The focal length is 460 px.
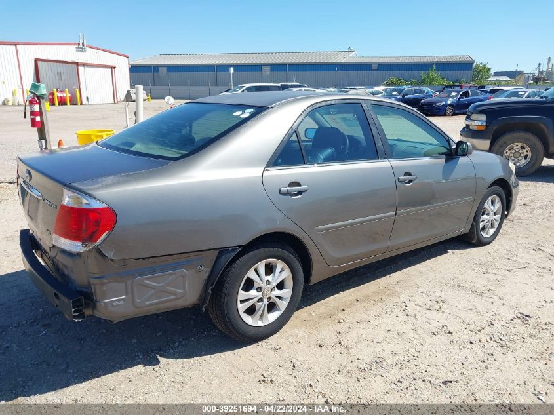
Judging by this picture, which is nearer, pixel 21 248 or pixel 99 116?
pixel 21 248

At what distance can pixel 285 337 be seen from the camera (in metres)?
3.27

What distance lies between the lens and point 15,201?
6410mm

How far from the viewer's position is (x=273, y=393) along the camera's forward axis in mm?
2676

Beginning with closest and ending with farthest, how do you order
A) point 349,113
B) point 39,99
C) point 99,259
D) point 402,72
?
1. point 99,259
2. point 349,113
3. point 39,99
4. point 402,72

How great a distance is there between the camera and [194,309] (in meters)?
3.63

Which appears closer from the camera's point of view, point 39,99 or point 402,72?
point 39,99

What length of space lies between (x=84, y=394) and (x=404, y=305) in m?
2.44

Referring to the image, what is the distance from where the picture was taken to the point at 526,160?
899 cm

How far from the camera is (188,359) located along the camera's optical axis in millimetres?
2986

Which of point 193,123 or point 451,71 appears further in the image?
point 451,71

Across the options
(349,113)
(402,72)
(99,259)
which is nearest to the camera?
(99,259)

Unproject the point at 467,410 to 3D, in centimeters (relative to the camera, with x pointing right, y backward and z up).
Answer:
(107, -257, -114)

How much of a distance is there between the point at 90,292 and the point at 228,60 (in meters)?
62.9

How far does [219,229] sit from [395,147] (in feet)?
6.31

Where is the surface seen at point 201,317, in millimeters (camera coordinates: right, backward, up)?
(-578, -3496, -845)

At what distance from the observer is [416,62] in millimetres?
59219

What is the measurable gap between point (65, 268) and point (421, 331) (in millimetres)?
2458

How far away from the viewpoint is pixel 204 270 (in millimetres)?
2771

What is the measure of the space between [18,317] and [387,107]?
11.3 ft

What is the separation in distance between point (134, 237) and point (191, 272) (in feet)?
1.41

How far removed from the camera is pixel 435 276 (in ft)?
14.2

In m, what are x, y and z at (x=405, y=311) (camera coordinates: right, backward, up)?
(1.03, -3.65, -0.83)
